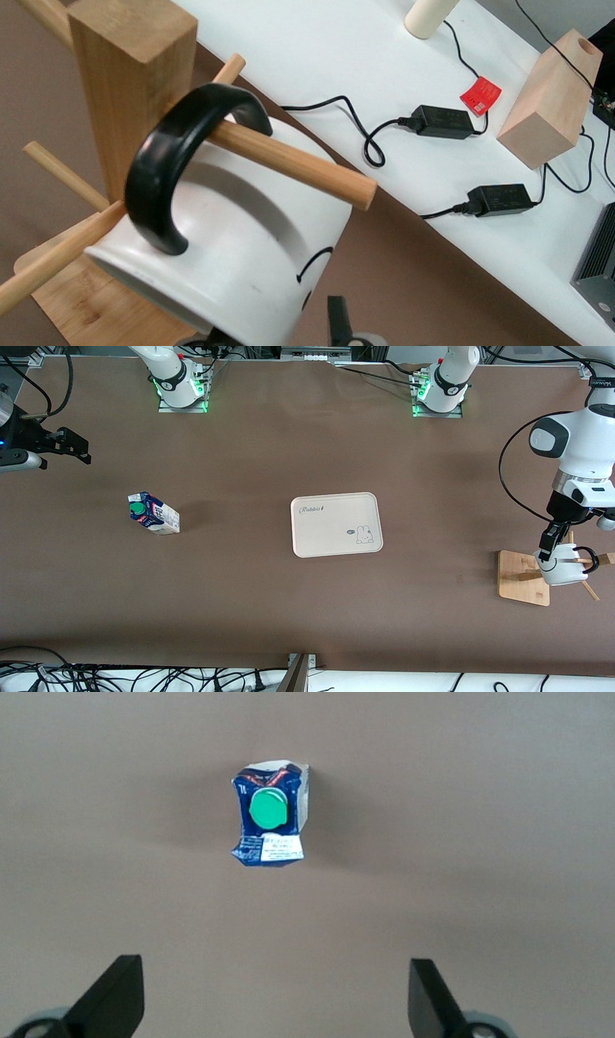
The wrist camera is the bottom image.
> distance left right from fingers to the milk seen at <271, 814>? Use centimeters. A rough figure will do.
2 cm left
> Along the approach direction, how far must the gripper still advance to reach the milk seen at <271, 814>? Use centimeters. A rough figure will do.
21 cm
